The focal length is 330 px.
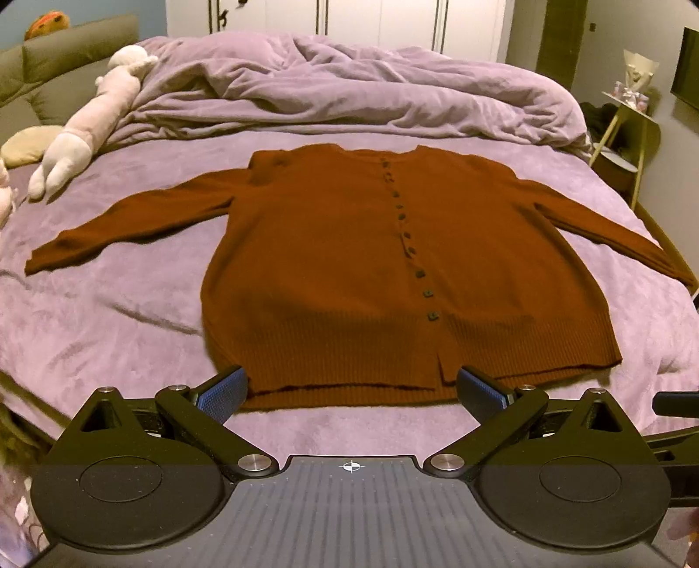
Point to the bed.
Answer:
(109,314)

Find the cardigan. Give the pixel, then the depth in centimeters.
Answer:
(393,271), 36.4 centimeters

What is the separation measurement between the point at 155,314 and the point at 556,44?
3.987 metres

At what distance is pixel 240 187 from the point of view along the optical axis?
50.8cm

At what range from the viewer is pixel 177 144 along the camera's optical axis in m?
0.690

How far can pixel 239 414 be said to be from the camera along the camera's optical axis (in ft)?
0.886

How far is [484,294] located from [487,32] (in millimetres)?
2272

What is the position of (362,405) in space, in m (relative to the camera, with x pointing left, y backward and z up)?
(-0.011, -0.279, -0.103)

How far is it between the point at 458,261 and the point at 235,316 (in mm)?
261

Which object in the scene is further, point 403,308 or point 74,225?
point 74,225

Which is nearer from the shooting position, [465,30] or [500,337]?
[500,337]

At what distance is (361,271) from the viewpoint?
0.365 m

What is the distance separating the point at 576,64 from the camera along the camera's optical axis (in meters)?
1.966

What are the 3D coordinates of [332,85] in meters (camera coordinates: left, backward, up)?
(0.045, -0.697, 0.503)

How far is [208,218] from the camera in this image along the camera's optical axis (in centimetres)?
45.1

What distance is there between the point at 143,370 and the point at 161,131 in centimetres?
73.7

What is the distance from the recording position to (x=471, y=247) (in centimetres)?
40.1

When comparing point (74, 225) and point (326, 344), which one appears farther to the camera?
point (74, 225)

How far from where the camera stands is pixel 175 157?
2.076 feet
